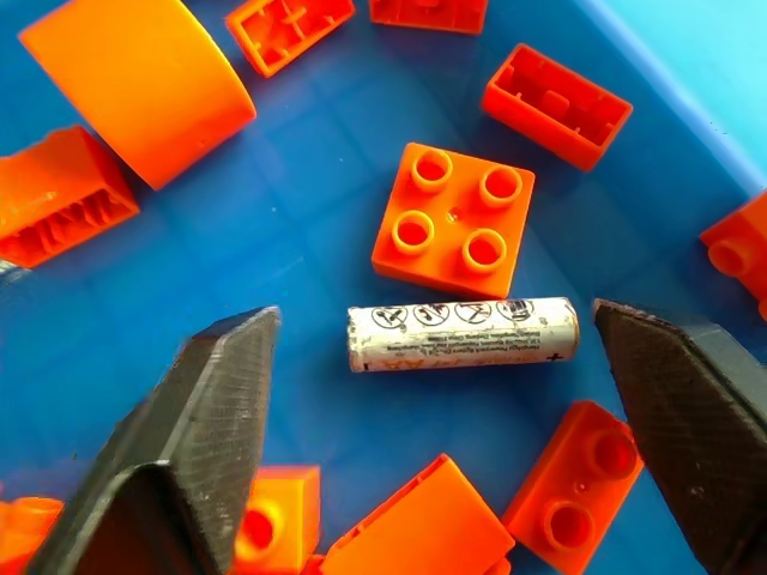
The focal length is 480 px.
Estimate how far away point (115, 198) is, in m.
0.117
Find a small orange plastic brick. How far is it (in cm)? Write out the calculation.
Position in the image: (533, 95)
Opposite edges: (496, 74), (613, 141)
Apparent span = √((613 − 496)² + (141 − 74)²) = 135 px
Physical span ≈ 3.2 cm
Distance from the camera = focal length × physical span ÷ apparent span = 480 × 3.2 ÷ 135 = 11.4 cm
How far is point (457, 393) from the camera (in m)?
0.110
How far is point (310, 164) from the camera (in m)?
0.127
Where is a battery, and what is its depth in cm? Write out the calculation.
Position in the image: (461, 334)
Opposite edges: (347, 340), (578, 327)
Apparent span = √((578 − 347)² + (340 − 327)²) = 231 px
Physical span ≈ 4.9 cm
Distance from the camera = focal length × physical span ÷ apparent span = 480 × 4.9 ÷ 231 = 10.2 cm
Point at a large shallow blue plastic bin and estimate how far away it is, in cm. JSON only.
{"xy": [270, 222], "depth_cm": 12.3}
